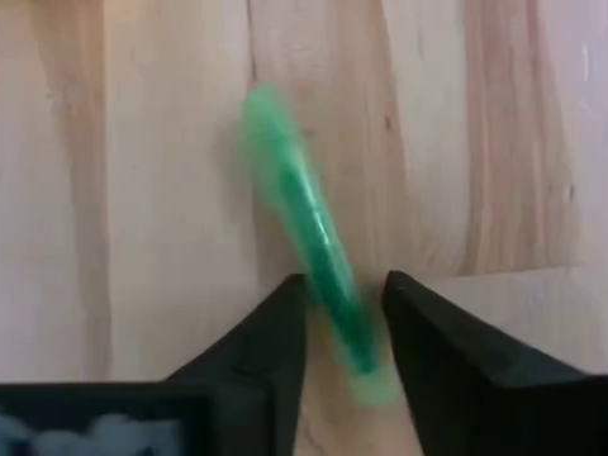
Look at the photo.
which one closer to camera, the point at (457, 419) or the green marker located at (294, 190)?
the point at (457, 419)
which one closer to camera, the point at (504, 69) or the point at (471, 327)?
the point at (471, 327)
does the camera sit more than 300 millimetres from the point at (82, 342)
no
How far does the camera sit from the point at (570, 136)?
approx. 99 millimetres
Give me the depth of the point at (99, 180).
approx. 111 millimetres
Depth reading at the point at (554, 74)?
approx. 101 millimetres
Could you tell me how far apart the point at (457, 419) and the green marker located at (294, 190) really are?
approx. 62 millimetres
